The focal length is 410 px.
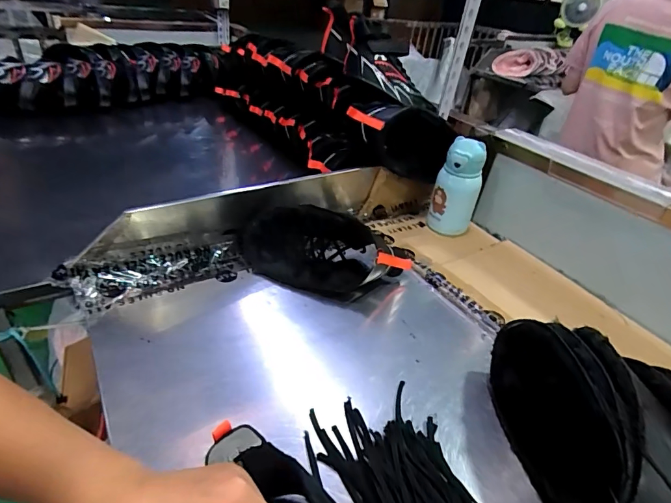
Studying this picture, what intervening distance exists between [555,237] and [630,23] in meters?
0.998

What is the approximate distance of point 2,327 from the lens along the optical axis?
0.557 metres

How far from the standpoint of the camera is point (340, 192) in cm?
73.5

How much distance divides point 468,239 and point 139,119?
3.118 feet

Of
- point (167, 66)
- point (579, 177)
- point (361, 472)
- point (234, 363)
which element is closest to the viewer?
point (361, 472)

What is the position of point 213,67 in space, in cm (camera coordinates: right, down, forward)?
(-37.2, -55.8, 124.0)

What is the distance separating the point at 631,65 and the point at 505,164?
2.682 feet

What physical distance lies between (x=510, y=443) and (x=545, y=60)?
8.277 ft

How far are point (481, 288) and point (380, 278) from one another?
160 millimetres

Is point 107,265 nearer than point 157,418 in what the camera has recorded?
No

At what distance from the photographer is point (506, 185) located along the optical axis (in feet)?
2.516

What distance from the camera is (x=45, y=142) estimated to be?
1.050m

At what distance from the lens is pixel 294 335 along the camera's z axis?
1.792ft

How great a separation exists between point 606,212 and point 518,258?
0.146 metres

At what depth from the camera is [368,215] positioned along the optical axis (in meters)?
0.800

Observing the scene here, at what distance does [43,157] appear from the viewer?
3.358ft

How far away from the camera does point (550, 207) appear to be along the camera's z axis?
28.19 inches

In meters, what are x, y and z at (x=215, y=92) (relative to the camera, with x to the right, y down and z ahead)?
(-0.350, -0.462, 1.185)

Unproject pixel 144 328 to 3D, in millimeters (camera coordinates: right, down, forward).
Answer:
(-248, 100, 525)

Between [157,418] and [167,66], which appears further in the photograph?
[167,66]

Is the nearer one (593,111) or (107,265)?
(107,265)

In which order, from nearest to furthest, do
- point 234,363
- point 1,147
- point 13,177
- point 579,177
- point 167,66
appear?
1. point 234,363
2. point 579,177
3. point 13,177
4. point 1,147
5. point 167,66

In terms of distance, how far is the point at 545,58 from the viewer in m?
2.389
